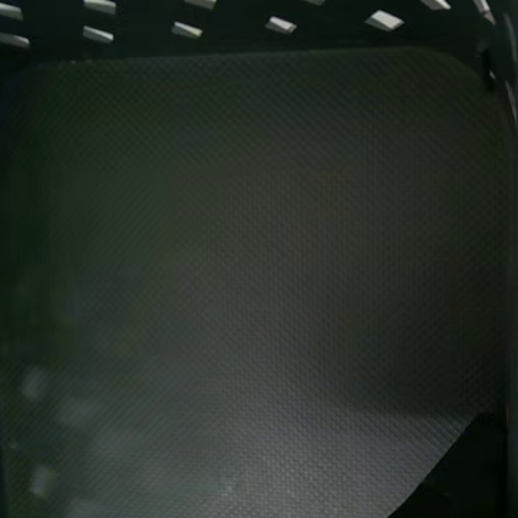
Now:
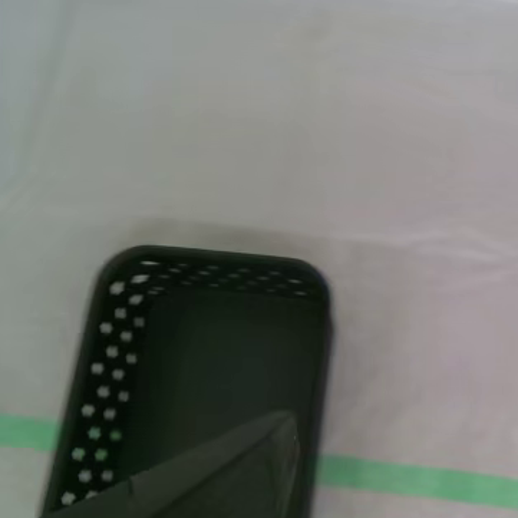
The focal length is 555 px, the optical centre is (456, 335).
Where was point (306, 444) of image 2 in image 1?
out of view
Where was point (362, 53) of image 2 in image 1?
out of view
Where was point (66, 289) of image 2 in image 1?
out of view
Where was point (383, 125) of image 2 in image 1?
out of view
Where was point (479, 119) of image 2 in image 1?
out of view
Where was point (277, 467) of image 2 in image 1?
on the gripper
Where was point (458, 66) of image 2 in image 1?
out of view
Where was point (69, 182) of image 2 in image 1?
out of view
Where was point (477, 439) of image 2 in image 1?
out of view
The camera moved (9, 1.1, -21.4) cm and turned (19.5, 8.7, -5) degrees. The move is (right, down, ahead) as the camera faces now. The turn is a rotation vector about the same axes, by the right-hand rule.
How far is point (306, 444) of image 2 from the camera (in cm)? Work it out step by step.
Match in image 1: out of view, so can't triangulate
Depth ≈ 36.1 cm
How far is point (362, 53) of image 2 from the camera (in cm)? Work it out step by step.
Match in image 1: out of view, so can't triangulate
Depth ≈ 42.6 cm
